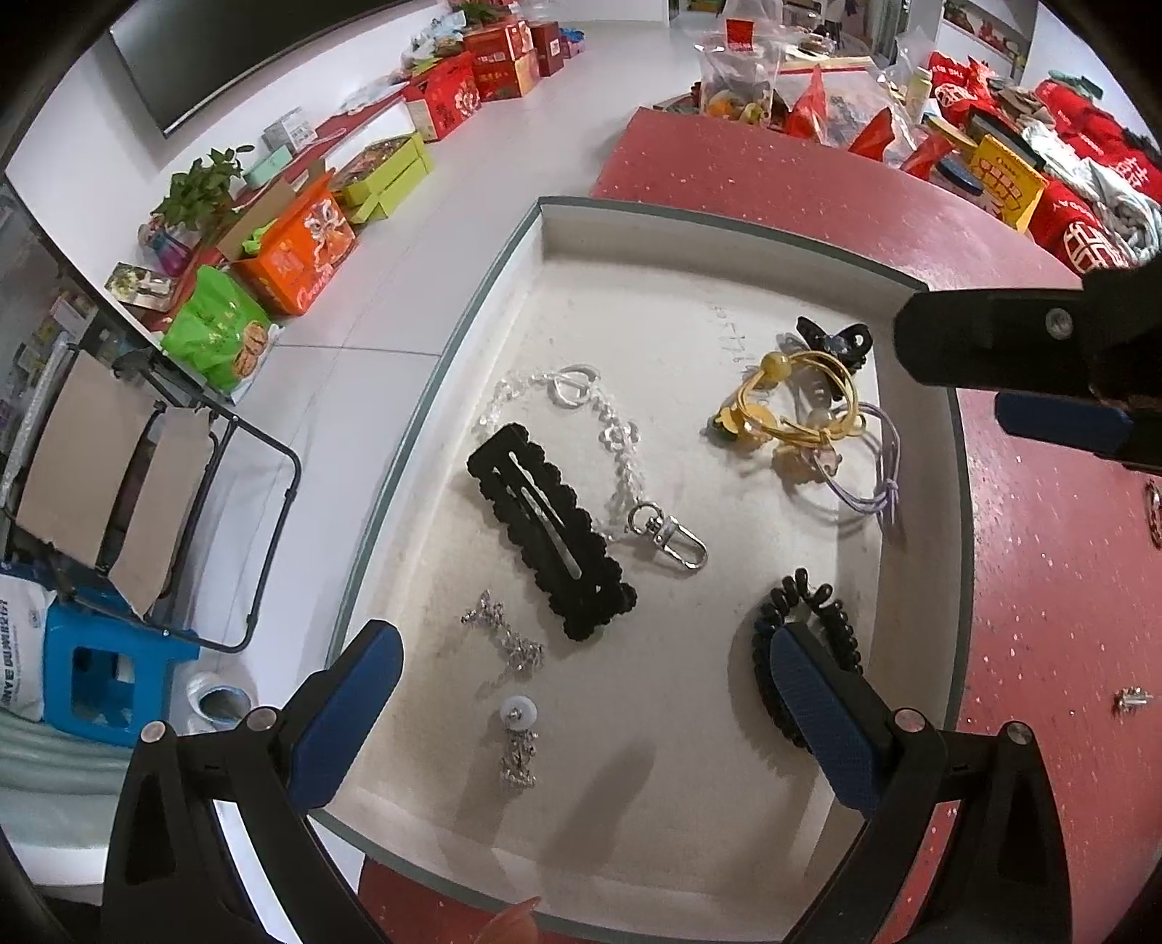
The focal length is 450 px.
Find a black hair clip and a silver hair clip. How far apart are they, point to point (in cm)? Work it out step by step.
Black hair clip: at (530, 499), depth ≈ 16.1 cm
Silver hair clip: at (522, 653), depth ≈ 14.9 cm
Gap in the image plane ≈ 5.4 cm
Depth gap = 16.1 − 14.9 = 1.2 cm
Straight-line distance = √(gap in the image plane² + depth gap²) = √(5.4² + 1.2²) = 5.5 cm
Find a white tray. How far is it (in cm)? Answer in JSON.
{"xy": [672, 814], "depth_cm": 12.5}
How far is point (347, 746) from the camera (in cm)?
7.2
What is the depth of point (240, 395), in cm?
94.8
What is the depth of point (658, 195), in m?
0.24
